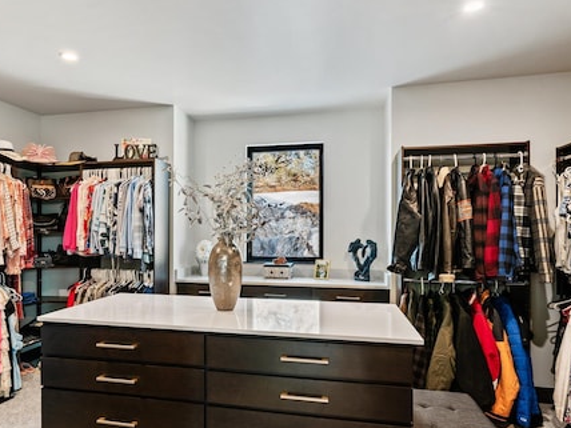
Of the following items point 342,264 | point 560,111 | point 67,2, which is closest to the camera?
point 67,2

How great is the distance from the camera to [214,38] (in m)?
2.64

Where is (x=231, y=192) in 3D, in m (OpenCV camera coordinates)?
(-0.28, -0.10, 2.01)

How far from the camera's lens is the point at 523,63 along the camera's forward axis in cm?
329

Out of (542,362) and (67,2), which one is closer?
(67,2)

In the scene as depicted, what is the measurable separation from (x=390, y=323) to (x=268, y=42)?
1.94 meters

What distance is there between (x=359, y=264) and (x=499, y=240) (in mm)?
1324

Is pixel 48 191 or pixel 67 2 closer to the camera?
pixel 67 2

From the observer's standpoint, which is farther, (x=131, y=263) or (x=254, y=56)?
(x=131, y=263)

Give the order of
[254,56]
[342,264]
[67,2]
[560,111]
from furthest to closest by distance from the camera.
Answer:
[342,264] → [560,111] → [254,56] → [67,2]

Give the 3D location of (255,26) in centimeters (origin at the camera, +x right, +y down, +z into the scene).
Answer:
(-20, -114, 251)

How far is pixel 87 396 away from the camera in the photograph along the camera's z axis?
5.55 feet

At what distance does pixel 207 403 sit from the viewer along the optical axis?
1.62 metres

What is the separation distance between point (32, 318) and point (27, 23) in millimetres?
2946

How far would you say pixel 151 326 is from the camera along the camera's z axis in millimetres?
1663

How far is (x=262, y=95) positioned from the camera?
150 inches

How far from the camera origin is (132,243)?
11.7ft

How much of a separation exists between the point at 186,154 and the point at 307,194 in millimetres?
1385

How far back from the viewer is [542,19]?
8.59ft

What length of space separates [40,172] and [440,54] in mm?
3896

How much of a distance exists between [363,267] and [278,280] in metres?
0.86

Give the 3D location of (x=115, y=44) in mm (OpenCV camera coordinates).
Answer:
(-1163, -1151, 2673)

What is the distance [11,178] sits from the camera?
3367mm
